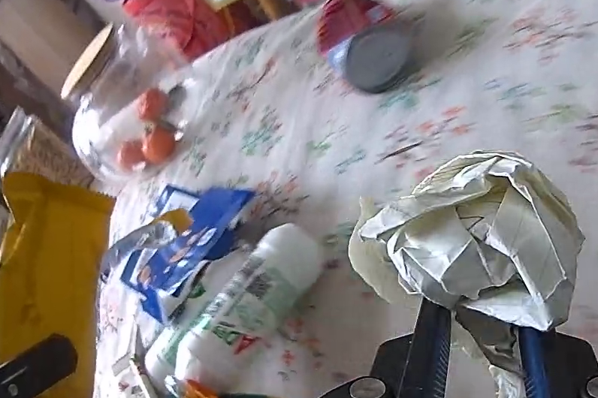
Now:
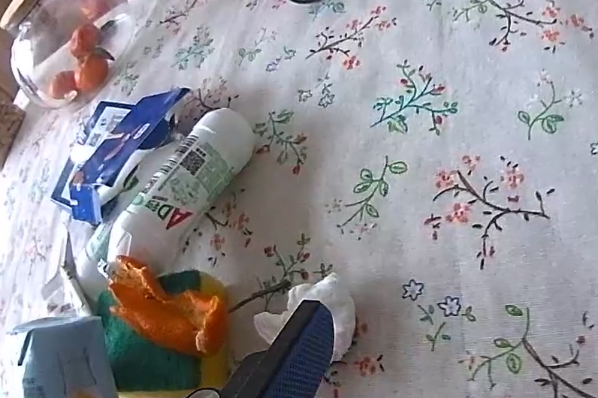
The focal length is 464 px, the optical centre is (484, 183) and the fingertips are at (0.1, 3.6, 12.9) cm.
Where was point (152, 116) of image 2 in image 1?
[217, 221]
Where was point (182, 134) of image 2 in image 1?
[249, 244]
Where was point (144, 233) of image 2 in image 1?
[211, 359]
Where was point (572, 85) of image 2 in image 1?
out of view
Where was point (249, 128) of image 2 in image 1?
[317, 245]
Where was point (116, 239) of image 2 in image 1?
[183, 360]
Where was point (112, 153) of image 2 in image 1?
[178, 256]
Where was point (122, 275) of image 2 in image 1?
out of view
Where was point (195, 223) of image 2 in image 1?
[264, 340]
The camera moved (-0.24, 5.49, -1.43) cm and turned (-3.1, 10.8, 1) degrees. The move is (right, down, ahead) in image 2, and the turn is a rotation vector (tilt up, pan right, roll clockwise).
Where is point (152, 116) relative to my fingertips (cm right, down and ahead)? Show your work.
Match in image 1: (217, 221)
Lens distortion: too large to triangulate
Estimated depth ≈ 23.3 cm
Right of the camera ≈ -20.8 cm
Down from the camera ≈ -4.2 cm
From the fingertips = (right, down, depth) - fingertips = (-20.8, -4.2, 23.3) - (0.1, 3.6, 12.9) = (-20.9, -7.8, 10.4) cm
Between the fingers? no
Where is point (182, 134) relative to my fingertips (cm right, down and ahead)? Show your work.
Match in image 1: (249, 244)
Lens distortion: too large to triangulate
Estimated depth ≈ 23.0 cm
Right of the camera ≈ -17.8 cm
Down from the camera ≈ -2.9 cm
From the fingertips = (right, down, depth) - fingertips = (-17.8, -2.9, 23.0) - (0.1, 3.6, 12.9) = (-17.9, -6.5, 10.1) cm
Between the fingers? no
